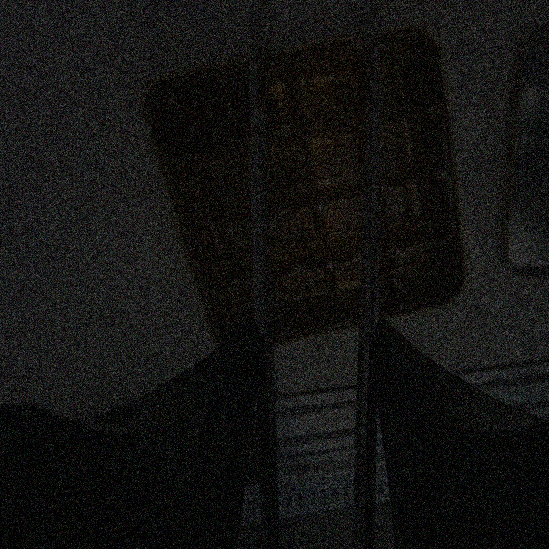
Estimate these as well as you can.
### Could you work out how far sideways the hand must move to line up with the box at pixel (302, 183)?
1.2 cm left

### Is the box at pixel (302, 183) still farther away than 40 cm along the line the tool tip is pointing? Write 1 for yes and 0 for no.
0

